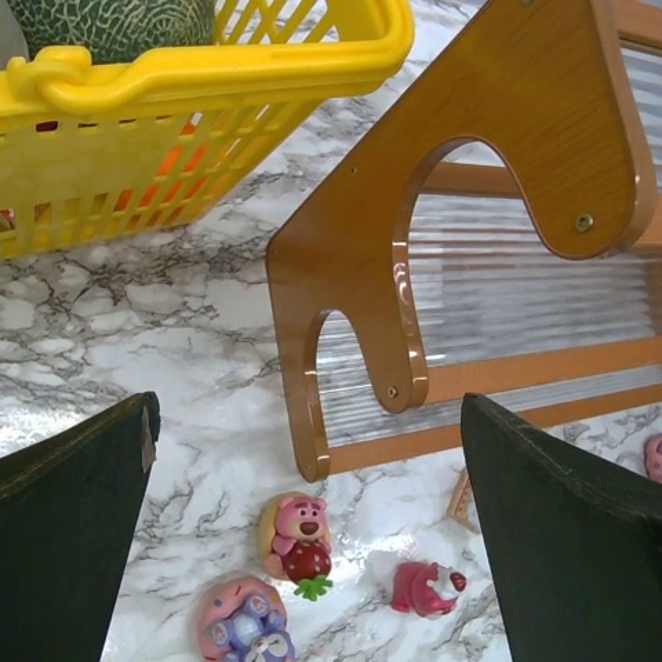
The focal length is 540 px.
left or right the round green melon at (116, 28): left
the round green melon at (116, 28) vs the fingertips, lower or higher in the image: higher
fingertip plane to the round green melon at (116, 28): 204 millimetres
